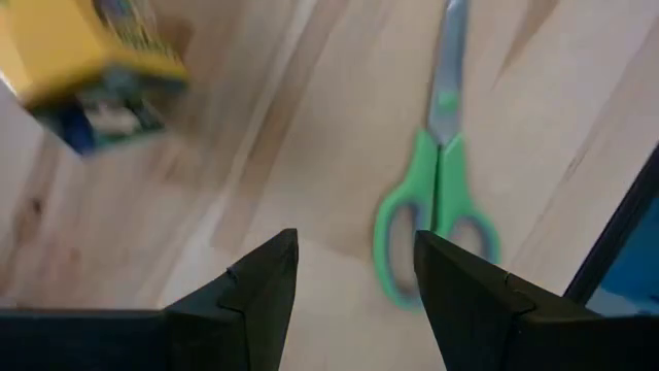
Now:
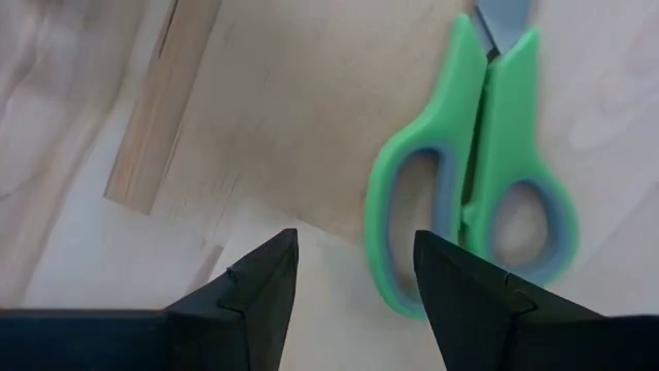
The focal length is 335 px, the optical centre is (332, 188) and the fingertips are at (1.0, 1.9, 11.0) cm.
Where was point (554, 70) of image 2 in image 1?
[476, 155]
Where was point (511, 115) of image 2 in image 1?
[454, 182]
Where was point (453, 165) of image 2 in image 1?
[425, 212]
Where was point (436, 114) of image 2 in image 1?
[411, 182]
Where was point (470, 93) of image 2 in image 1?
[429, 169]
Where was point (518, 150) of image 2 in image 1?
[460, 196]
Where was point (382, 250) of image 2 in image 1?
[388, 265]
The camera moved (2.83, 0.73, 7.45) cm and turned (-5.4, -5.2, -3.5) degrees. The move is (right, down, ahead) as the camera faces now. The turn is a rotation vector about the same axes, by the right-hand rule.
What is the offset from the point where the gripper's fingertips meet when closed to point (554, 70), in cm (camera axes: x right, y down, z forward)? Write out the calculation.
Match in image 1: (476, 155)
Lens distortion: small
Without the rotation = (476, 155) rotated by (5.4, 5.2, 3.5) degrees = (519, 131)
Parallax in y = 131 - 70 = 61 px
Pixels from centre = 131 - 188 = -57 px
Depth = (focal length * move down - pixels from centre * move ahead) / parallax = (335 * 0.73 - (-57) * 7.45) / 61 = (244.55 - (-424.65)) / 61 = 669.2 / 61 = 11.0 cm
Right of the camera = (x - centre x) * depth / focal length = (554 - 332) * 11.0 / 335 = 7.3 cm
Down from the camera = (y - centre y) * depth / focal length = (70 - 188) * 11.0 / 335 = -3.9 cm
Offset = (right, down, depth) - fingertips = (7.3, -3.9, 11.0) - (1.0, 1.9, 11.0) = (6.3, -5.8, 0.0) cm
Would closing now pinch that exact spot? no
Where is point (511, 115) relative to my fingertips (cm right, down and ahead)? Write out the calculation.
Match in image 1: (454, 182)
Lens distortion: small
Without the rotation = (454, 182) rotated by (5.4, 5.2, 3.5) degrees = (492, 158)
Parallax in y = 158 - 115 = 43 px
Pixels from centre = 158 - 188 = -30 px
Depth = (focal length * move down - pixels from centre * move ahead) / parallax = (335 * 0.73 - (-30) * 7.45) / 43 = (244.55 - (-223.5)) / 43 = 468.05 / 43 = 10.9 cm
Right of the camera = (x - centre x) * depth / focal length = (511 - 332) * 10.9 / 335 = 5.8 cm
Down from the camera = (y - centre y) * depth / focal length = (115 - 188) * 10.9 / 335 = -2.4 cm
Offset = (right, down, depth) - fingertips = (5.8, -2.4, 10.9) - (1.0, 1.9, 11.0) = (4.8, -4.3, -0.1) cm
Would closing now pinch that exact spot? no
